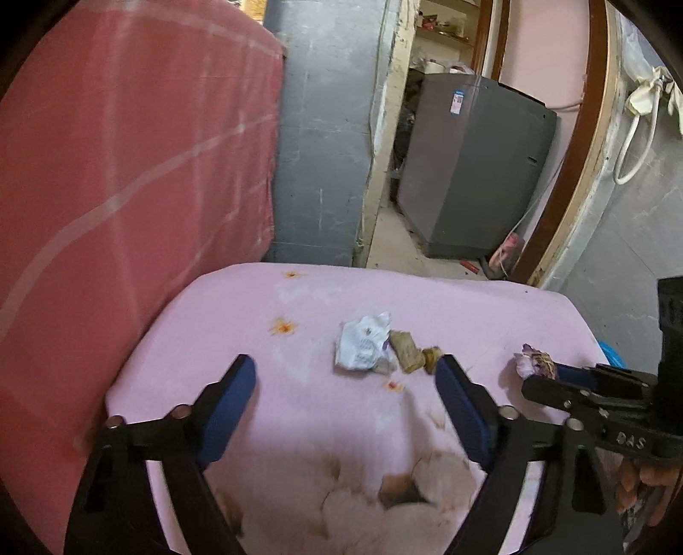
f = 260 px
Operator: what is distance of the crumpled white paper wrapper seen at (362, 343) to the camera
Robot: 13.6cm.
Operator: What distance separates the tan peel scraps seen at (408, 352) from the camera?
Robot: 17.1cm.
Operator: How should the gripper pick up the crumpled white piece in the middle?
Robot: Close the jaws gently around its sides, keeping clear of the brownish bits beside it.
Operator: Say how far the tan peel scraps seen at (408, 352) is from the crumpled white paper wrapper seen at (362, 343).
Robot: 5.0cm.
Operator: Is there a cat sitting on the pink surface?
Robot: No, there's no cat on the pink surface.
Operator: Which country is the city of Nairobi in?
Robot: Kenya
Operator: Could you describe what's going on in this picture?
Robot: Two dark gripper jaws reach over a worn, pale pink surface with a few small scraps on it, including a crumpled white piece and some brownish bits. On the right, a hand holds another black gripper near a small crumpled piece. Behind the surface, a doorway shows a large dark grey appliance, and a red covering fills the left side.
